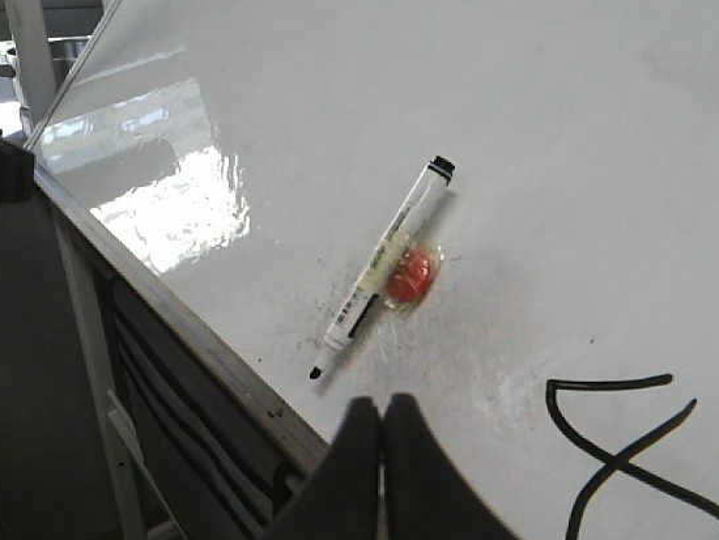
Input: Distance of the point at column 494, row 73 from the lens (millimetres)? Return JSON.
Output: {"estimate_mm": 361}
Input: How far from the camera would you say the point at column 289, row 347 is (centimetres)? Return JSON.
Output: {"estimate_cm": 39.5}
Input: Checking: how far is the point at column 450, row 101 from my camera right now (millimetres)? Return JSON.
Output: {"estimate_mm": 378}
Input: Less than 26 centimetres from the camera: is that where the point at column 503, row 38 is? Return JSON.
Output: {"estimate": false}
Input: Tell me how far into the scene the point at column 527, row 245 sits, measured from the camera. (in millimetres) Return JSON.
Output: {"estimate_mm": 311}
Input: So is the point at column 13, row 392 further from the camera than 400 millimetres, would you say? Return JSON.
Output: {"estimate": true}
